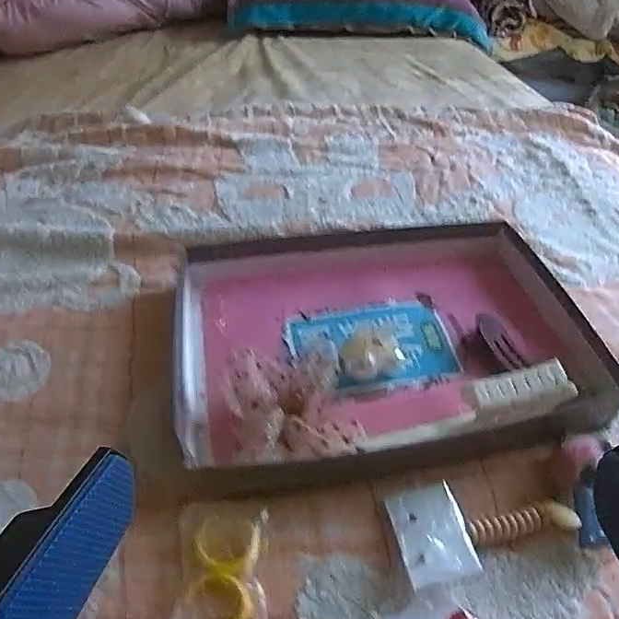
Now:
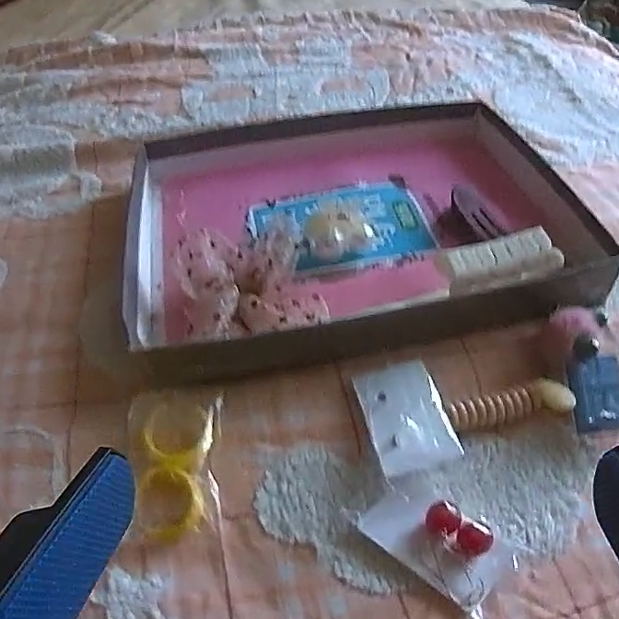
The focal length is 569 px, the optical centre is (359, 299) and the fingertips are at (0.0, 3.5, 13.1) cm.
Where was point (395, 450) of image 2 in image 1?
[423, 566]
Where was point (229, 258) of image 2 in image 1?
[273, 378]
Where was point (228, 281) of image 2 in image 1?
[273, 401]
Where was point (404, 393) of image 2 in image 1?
[431, 514]
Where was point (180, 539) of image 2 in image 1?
out of view
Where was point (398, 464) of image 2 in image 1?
[424, 578]
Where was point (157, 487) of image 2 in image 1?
[210, 590]
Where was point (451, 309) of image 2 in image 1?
[475, 437]
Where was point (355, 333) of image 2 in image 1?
[388, 458]
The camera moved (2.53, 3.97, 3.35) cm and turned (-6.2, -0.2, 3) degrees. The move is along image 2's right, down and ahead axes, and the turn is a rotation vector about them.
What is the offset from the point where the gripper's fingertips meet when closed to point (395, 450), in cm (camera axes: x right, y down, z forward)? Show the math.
In image 1: (423, 566)
Lens distortion: too large to triangulate
Depth ≈ 26.8 cm
Right of the camera ≈ 1.8 cm
Down from the camera ≈ 7.3 cm
Offset = (right, down, depth) - fingertips = (1.8, 7.3, 26.8) - (0.0, 3.5, 13.1) = (1.8, 3.8, 13.7) cm
Between the fingers? no
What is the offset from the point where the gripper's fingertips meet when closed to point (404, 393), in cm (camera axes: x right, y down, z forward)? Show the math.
In image 1: (431, 514)
Lens distortion: too large to triangulate
Depth ≈ 29.2 cm
Right of the camera = (x - centre x) * depth / focal length = (404 - 359) * 29.2 / 569 = 2.3 cm
Down from the camera = (y - centre y) * depth / focal length = (393 - 299) * 29.2 / 569 = 4.8 cm
Offset = (right, down, depth) - fingertips = (2.3, 4.8, 29.2) - (0.0, 3.5, 13.1) = (2.3, 1.3, 16.1) cm
Between the fingers? no
